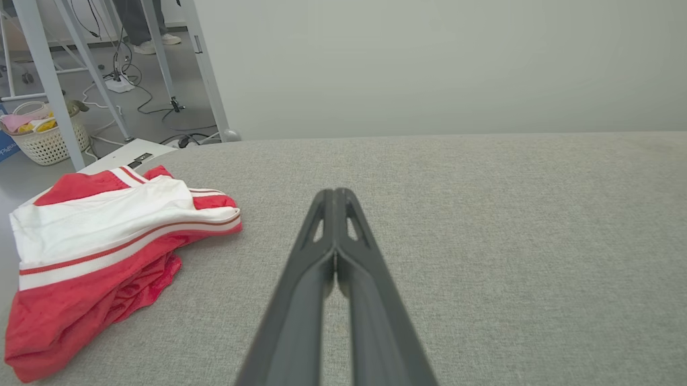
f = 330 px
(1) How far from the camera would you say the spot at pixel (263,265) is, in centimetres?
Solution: 27.2 cm
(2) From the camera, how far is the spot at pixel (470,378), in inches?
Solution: 8.1 in
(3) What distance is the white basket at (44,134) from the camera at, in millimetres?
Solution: 974 mm
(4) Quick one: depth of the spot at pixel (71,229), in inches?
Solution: 8.6 in
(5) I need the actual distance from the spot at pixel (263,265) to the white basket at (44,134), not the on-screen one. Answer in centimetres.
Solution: 117.7 cm
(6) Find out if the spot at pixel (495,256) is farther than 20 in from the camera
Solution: no
